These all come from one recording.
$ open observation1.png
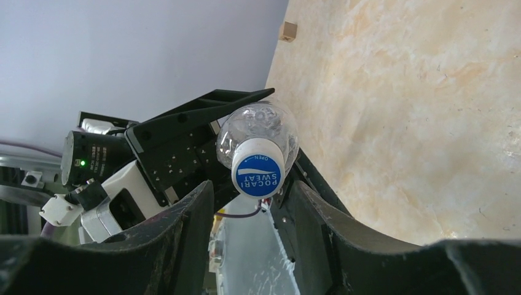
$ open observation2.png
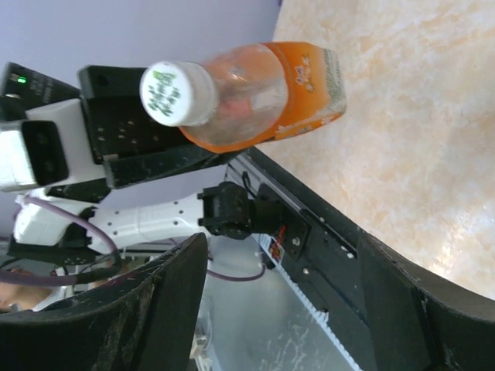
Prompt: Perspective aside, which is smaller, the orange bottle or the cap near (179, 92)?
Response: cap

